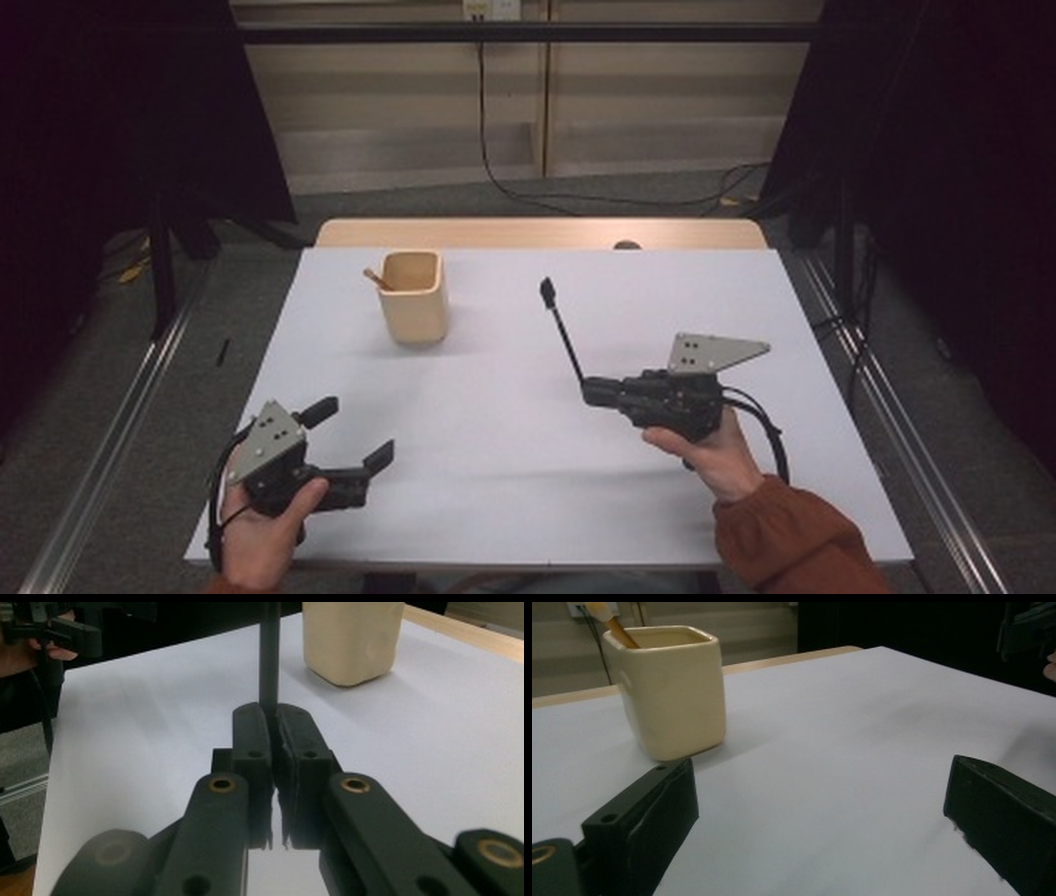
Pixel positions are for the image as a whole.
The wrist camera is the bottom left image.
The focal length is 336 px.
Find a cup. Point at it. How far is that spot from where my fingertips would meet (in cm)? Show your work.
Where the fingertips would meet: at (264, 730), depth ≈ 11.2 cm
Cup: at (355, 622), depth ≈ 31.8 cm
Ahead = object depth - fingertip depth = 31.8 - 11.2 = 20.6 cm
Right of the fingertips ≈ 10.2 cm
Down from the fingertips ≈ -9.0 cm
Distance = √(ahead² + right² + down²) = √(20.6² + 10.2² + (-9.0)²) = 24.7 cm
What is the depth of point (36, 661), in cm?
34.5
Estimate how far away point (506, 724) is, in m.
0.289
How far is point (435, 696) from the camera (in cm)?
33.2
